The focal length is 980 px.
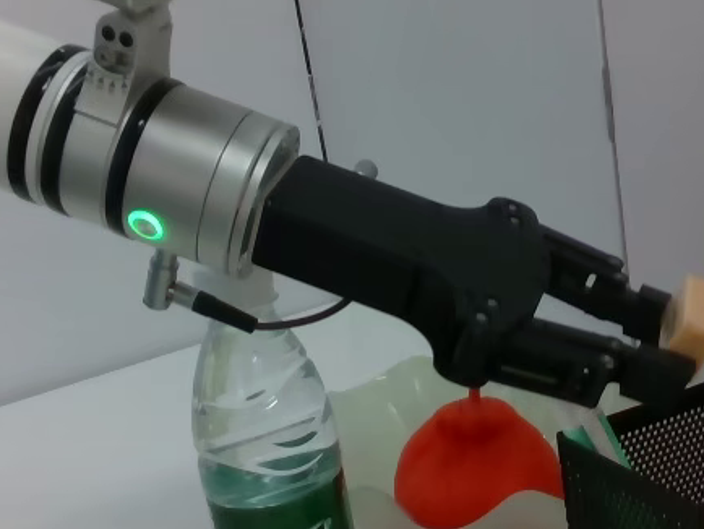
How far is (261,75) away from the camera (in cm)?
94.0

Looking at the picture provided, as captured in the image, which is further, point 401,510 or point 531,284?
point 401,510

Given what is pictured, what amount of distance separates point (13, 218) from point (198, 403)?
0.516 metres

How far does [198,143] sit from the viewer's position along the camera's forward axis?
1.040ft

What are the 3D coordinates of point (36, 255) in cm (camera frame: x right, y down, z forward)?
(-27.5, -0.8, 86.6)

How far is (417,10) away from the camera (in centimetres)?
78.5

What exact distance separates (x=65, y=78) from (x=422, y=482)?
254mm

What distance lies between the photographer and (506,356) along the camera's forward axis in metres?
0.313

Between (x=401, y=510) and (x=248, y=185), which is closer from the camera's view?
(x=248, y=185)

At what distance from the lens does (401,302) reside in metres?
0.321

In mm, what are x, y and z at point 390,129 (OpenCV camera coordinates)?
(34, -119, 867)

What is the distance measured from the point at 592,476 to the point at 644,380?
36 mm

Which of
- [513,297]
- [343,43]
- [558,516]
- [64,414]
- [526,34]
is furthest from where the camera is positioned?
[343,43]

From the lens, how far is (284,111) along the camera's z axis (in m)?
0.957

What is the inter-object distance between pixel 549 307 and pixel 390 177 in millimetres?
220

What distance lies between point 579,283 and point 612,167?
1.040 feet

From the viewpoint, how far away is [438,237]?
1.057 ft

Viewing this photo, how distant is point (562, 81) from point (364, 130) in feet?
0.896

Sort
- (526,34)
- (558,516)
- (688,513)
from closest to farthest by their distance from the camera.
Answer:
(688,513), (558,516), (526,34)

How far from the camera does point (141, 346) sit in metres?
0.923

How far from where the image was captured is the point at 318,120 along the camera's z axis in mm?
973

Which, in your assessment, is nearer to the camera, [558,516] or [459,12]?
[558,516]

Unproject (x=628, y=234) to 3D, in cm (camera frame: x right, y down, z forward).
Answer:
(18.3, -2.0, 64.9)
